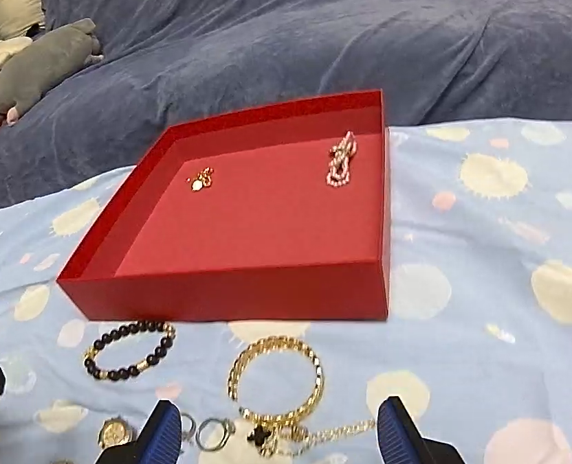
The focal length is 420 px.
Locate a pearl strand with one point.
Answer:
(341, 162)

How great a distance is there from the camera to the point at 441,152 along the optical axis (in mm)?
375

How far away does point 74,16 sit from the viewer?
1330 millimetres

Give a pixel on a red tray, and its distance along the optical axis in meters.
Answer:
(222, 296), 0.258 meters

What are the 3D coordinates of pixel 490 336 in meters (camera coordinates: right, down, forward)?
(0.120, 0.058, 0.221)

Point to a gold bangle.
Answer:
(276, 385)

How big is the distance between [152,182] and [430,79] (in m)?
0.589

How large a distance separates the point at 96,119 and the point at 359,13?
656 mm

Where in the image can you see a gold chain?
(306, 440)

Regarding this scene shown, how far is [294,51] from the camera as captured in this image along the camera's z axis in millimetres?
808

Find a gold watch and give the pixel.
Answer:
(116, 433)

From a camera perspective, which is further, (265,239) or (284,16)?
(284,16)

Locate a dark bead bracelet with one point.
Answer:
[130,351]

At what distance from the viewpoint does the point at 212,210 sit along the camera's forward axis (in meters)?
0.388

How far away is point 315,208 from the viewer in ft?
1.144

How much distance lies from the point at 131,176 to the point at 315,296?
0.788 feet

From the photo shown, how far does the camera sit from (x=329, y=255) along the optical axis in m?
0.301

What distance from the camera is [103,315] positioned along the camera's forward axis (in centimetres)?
30.3

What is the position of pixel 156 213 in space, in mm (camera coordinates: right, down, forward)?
(-130, -21, 414)

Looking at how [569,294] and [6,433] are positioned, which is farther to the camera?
[6,433]

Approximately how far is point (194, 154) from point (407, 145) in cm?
23.5

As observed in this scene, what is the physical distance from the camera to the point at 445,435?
184 millimetres

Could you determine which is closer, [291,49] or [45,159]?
[291,49]
